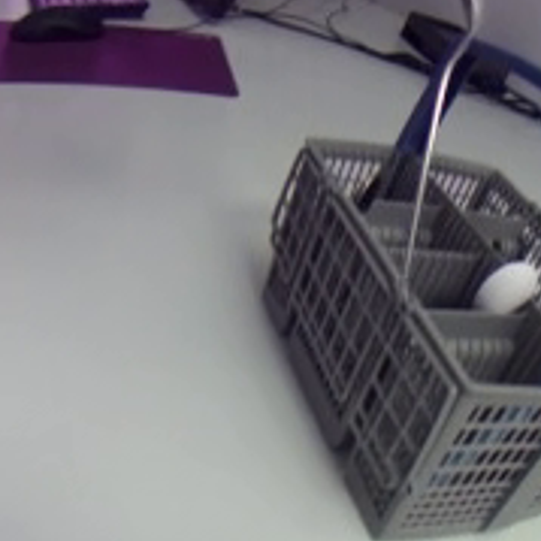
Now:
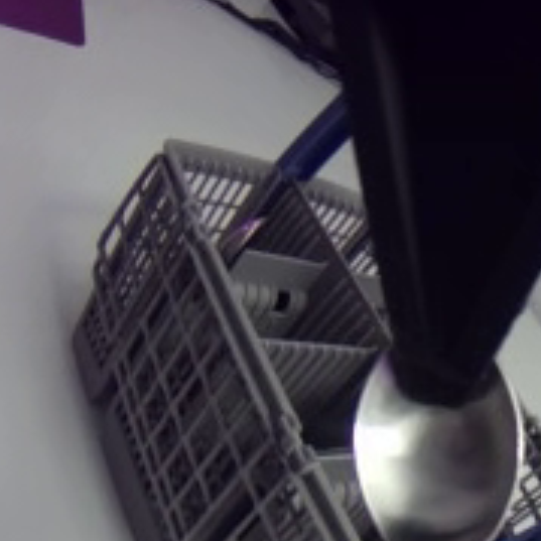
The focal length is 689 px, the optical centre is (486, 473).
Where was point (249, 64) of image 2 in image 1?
[388, 90]
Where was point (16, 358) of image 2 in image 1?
[219, 310]
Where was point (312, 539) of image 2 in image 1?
[423, 361]
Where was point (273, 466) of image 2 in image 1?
[394, 319]
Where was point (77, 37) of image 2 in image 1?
[231, 91]
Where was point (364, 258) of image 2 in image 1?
[481, 208]
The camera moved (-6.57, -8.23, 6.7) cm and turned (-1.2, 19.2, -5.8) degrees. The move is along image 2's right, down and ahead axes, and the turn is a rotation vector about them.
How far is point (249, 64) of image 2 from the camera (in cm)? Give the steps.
Same point in image 1: (388, 90)
Lens distortion: too large to triangulate
Depth by eye ≈ 68.8 cm
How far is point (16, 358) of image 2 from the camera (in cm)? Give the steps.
Same point in image 1: (219, 310)
Lens distortion: too large to triangulate
Depth by eye ≈ 26.6 cm
